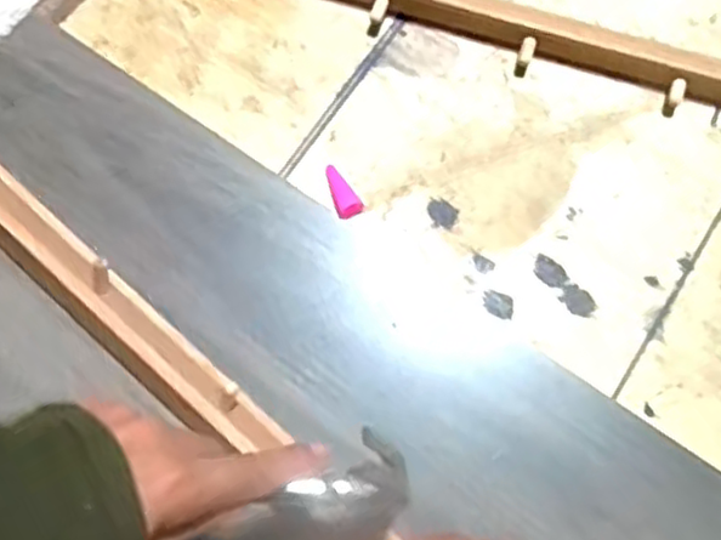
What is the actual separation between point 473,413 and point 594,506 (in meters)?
0.08

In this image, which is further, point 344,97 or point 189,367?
point 344,97

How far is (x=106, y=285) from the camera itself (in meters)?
0.46

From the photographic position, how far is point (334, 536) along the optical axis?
1.431 ft

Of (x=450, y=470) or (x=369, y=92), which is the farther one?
(x=369, y=92)

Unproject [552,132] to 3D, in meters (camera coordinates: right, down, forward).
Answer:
(0.120, -0.086, 0.513)

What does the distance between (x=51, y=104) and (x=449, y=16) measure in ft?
0.83

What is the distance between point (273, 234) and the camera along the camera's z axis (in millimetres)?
498

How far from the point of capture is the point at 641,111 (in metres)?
0.51

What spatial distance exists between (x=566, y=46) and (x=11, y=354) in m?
0.38

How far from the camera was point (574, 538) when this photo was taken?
44.2 centimetres

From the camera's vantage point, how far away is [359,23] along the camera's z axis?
0.53m

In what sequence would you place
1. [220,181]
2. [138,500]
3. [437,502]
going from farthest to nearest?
[220,181] → [437,502] → [138,500]

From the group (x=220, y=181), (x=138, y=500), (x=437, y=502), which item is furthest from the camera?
(x=220, y=181)

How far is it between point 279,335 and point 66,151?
171 mm

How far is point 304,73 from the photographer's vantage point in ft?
1.72

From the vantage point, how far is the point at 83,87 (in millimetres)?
525

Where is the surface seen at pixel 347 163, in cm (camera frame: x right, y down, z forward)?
(-0.8, -6.6, 51.1)

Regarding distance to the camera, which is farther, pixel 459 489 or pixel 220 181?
pixel 220 181

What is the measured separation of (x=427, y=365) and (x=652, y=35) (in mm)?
260

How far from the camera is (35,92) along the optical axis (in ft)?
1.73

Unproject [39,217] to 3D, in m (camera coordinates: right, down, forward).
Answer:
(-0.180, -0.029, 0.472)

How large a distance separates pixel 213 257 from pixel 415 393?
142 millimetres
